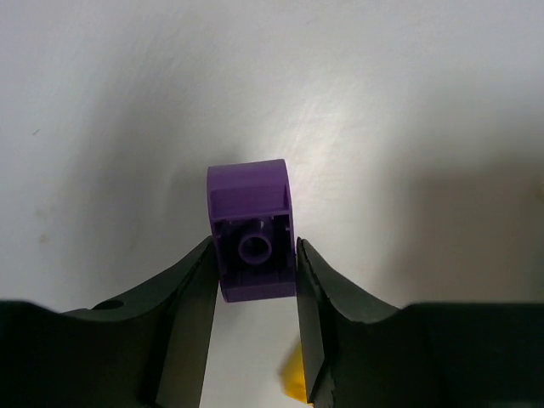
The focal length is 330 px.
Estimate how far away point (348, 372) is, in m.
0.06
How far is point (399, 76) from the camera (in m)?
0.20
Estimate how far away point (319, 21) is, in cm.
19.1
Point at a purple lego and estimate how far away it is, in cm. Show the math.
Position in the image: (250, 210)
Endpoints: (245, 163), (259, 298)
Size in pixels = √((259 - 245)² + (298 - 163)²) = 136 px
Real size ≈ 5.4 cm
Distance = focal length × real size / size in pixels = 330 × 5.4 / 136 = 13.1 cm
